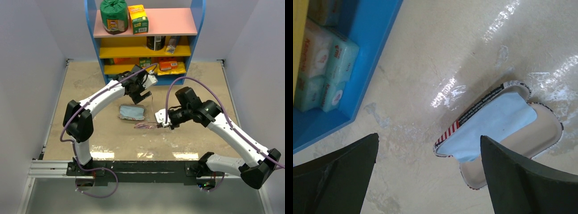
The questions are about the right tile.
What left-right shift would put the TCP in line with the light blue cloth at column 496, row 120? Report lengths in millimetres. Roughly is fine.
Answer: right 87 mm
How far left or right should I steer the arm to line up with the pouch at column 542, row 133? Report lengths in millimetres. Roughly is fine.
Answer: right 137 mm
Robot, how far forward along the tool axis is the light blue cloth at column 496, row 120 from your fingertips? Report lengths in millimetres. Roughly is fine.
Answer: 62 mm
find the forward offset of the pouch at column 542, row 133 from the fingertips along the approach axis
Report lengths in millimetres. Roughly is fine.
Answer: 37 mm
